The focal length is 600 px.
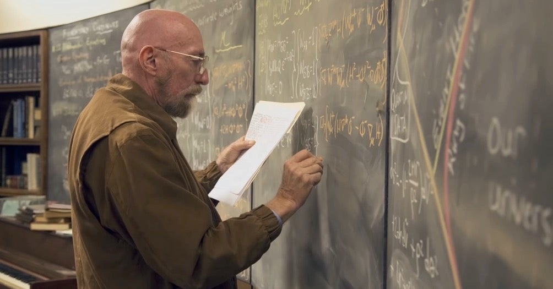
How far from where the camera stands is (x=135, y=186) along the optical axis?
138cm

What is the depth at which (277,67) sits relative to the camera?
2.25 meters

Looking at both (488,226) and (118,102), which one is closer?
(488,226)

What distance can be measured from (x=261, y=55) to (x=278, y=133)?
0.68m

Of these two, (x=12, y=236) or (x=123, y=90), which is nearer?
(x=123, y=90)

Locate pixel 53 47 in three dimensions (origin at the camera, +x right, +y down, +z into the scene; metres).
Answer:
(-1.62, -0.71, 4.37)

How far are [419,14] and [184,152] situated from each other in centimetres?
194

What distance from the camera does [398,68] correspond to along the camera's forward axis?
1513mm

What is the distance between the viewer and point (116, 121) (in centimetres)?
146

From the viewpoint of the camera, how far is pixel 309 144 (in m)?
2.02

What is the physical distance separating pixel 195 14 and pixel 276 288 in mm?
1466

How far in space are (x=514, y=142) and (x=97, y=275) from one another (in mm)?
1079

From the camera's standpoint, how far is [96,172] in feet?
4.79

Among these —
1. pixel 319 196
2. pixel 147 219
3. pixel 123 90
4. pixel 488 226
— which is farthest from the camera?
pixel 319 196

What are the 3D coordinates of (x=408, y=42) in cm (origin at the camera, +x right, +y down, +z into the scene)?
(32, -25, 145)

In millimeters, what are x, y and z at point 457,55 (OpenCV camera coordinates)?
(361, -177, 1198)

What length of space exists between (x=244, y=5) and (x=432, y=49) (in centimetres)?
140

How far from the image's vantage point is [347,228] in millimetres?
1788

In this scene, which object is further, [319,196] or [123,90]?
[319,196]

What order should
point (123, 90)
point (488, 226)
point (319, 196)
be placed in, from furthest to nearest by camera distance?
point (319, 196), point (123, 90), point (488, 226)

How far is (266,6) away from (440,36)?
3.89ft

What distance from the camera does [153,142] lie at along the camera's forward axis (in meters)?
1.43

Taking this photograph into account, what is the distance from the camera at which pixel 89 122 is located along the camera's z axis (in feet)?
5.05
